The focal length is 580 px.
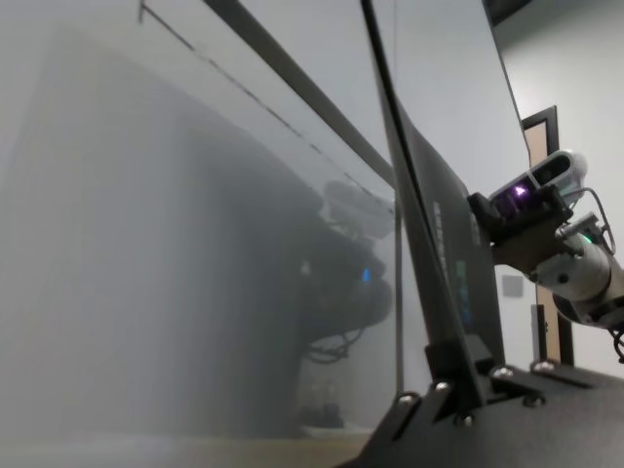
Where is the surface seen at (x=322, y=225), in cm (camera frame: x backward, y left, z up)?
(-32.5, -0.2, 1.1)

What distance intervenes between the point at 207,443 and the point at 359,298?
0.17m

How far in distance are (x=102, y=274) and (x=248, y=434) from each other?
0.10m

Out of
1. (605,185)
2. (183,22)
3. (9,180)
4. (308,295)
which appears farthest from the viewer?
(605,185)

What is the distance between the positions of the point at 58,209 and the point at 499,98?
99.6cm

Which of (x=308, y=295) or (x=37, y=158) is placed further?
(x=308, y=295)

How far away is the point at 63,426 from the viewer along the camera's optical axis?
6.59 inches

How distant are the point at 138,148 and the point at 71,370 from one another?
76 mm

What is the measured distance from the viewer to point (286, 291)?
0.28 metres

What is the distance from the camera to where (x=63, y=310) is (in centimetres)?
17.0

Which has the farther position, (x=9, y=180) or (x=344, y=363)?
(x=344, y=363)

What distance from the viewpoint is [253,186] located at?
0.26m

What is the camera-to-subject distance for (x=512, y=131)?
1201mm

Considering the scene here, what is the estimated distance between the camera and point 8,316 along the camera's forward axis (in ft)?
0.51

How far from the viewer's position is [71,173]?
17.5 centimetres

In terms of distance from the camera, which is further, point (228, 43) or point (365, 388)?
point (365, 388)

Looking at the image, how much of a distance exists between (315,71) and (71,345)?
206mm

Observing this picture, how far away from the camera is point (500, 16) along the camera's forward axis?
2766mm

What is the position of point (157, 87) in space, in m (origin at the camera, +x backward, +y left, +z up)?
(-0.209, 0.057, 0.056)

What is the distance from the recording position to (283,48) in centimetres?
28.8

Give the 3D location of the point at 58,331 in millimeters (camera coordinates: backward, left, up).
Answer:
(-168, 74, -24)

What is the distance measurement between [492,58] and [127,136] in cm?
90.9

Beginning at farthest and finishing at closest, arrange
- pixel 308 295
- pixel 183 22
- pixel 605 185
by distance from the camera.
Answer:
pixel 605 185, pixel 308 295, pixel 183 22
